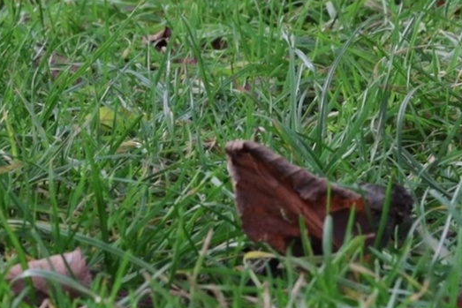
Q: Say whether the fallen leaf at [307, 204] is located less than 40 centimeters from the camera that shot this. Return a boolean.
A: False
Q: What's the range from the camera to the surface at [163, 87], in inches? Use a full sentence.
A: From the viewpoint of this photo, the surface at [163, 87] is 46.8 inches away.
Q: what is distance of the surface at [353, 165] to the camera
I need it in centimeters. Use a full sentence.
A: The estimated depth of the surface at [353, 165] from the camera is 109.0 centimeters.
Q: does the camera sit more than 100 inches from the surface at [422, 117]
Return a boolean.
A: False
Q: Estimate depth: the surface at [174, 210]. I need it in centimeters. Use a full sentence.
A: Seen from the camera, the surface at [174, 210] lies at a depth of 101.5 centimeters.
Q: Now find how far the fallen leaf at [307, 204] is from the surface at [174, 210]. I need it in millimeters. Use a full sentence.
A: The real-world distance between the surface at [174, 210] and the fallen leaf at [307, 204] is approximately 87 millimeters.
